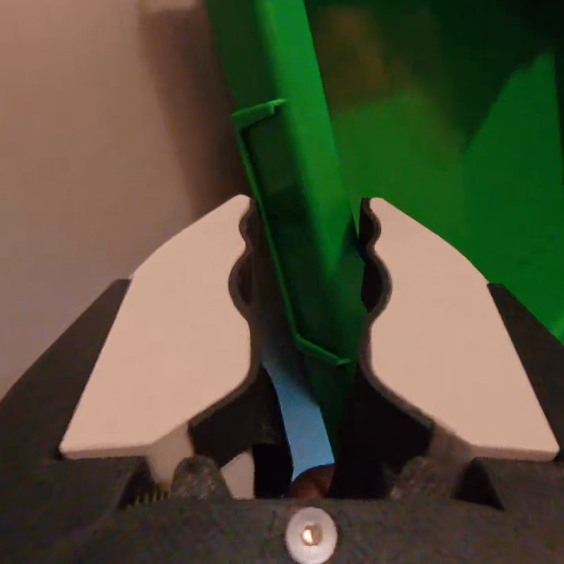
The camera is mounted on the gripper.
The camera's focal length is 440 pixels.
**Question:** How far is pixel (47,451) from where the picture was taken? (in centimetres) A rough figure will do.
**Answer:** ~7 cm

**Question:** Between pixel (524,433) and pixel (65,264), how far is it? (in centimetres) A rough figure will do.
**Answer:** ~12 cm

**Question:** Next, the distance between pixel (514,247) and pixel (351,473). (in centimetres) A rough figure will do.
**Answer:** ~20 cm

**Question:** how far is it pixel (47,451) to pixel (68,29)
(in centimetres) A rough figure will do.
**Answer:** ~11 cm

**Question:** Can you tell if pixel (351,473) is more than 10 cm away from the camera? Reply YES or NO.
**Answer:** YES

